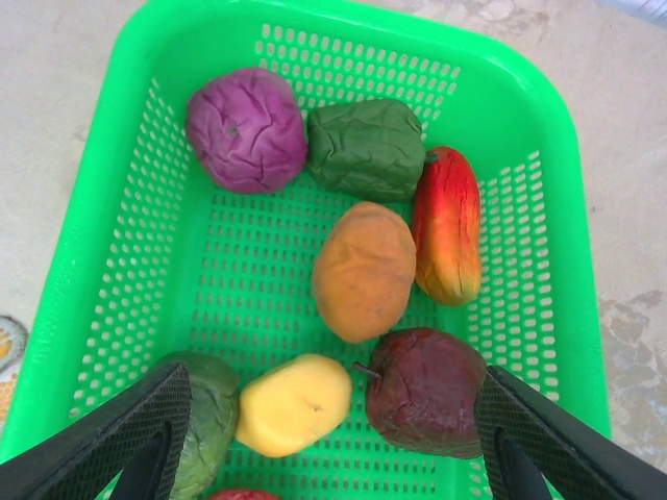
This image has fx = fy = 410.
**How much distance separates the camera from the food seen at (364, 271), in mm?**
roughly 231 mm

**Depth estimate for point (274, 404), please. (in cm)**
roughly 21.9 cm

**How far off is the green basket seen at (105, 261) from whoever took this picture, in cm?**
roughly 18.7 cm

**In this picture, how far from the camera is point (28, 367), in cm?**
roughly 15.7 cm

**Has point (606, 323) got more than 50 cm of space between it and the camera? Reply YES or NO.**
NO

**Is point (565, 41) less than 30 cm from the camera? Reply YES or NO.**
NO

